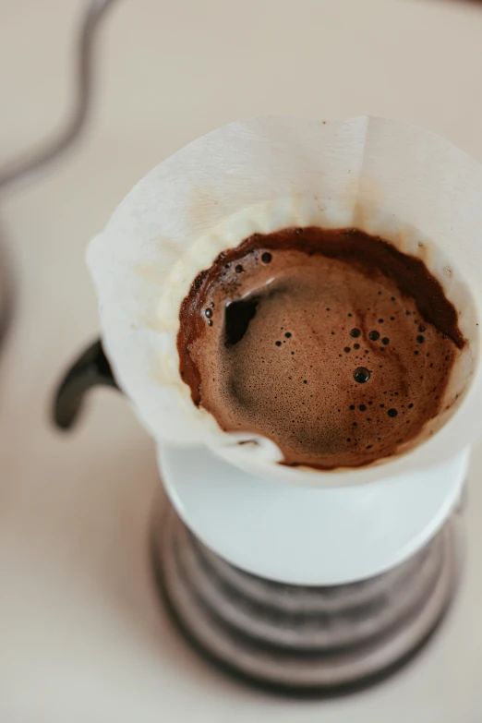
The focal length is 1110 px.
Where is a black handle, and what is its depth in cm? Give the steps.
Location: (81, 384)
Endpoints: (55, 424), (102, 349)
Size in pixels = √((102 - 55)² + (424 - 349)²) = 89 px
Physical size ≈ 2.9 cm
Distance from the camera = focal length · physical size / size in pixels = 1110 · 2.9 / 89 = 36.2 cm
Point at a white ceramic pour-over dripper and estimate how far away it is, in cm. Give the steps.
Location: (307, 516)
Endpoints: (172, 502), (440, 524)
Size in pixels = √((440 - 172)² + (524 - 502)²) = 269 px
Physical size ≈ 9.3 cm
Distance from the camera = focal length · physical size / size in pixels = 1110 · 9.3 / 269 = 38.4 cm
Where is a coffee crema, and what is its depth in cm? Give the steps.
Location: (319, 345)
Endpoints: (180, 323), (451, 365)
Size in pixels = √((451 - 180)² + (365 - 323)²) = 274 px
Physical size ≈ 9.2 cm
Distance from the camera = focal length · physical size / size in pixels = 1110 · 9.2 / 274 = 37.3 cm
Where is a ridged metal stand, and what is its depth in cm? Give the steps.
Location: (303, 616)
Endpoints: (167, 602), (439, 621)
Size in pixels = √((439 - 167)² + (621 - 602)²) = 273 px
Physical size ≈ 11.3 cm
Distance from the camera = focal length · physical size / size in pixels = 1110 · 11.3 / 273 = 45.9 cm
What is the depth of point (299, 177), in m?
0.354
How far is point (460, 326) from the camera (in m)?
0.349
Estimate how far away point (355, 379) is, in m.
0.371
